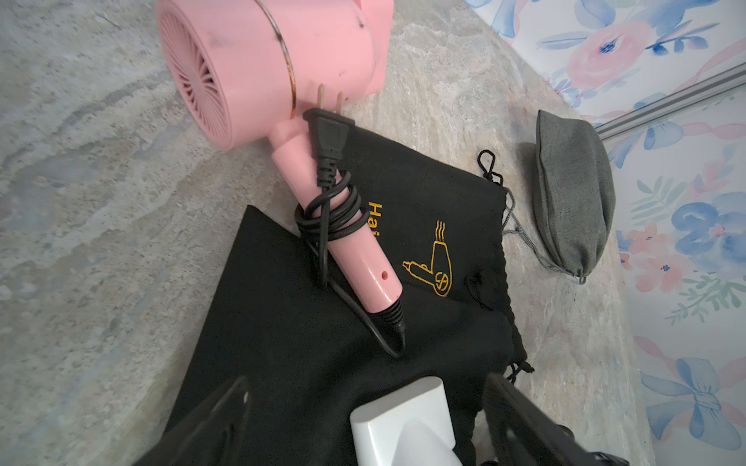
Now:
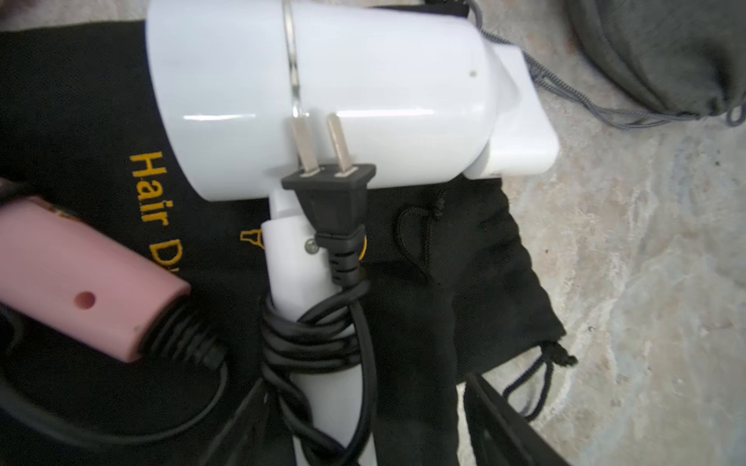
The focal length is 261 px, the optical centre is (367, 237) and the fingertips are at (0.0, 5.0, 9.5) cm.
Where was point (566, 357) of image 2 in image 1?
[529, 367]
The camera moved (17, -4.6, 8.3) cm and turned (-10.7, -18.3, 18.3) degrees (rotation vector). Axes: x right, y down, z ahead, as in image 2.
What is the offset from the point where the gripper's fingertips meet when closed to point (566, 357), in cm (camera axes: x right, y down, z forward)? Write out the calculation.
In image 1: (529, 367)
Lens distortion: small
Corrected for the turn = (529, 367) rotated by (10.7, 18.3, -18.3) degrees = (699, 258)
Shift in x = 699 - 566 = 133 px
Pixels from centre = 699 - 367 = 332 px
Depth = (focal length * move right - pixels from centre * move ahead) / shift = (261 * 17 - 332 * 8.3) / 133 = (4437 - 2755.6) / 133 = 1681.4 / 133 = 12.6 cm
Right of the camera: about 9.6 cm
Down from the camera: about 5.4 cm
Offset = (right, down, depth) - fingertips = (9.6, 5.4, 12.6) - (0.0, 5.0, 9.5) = (9.6, 0.4, 3.1) cm
Between the fingers? no
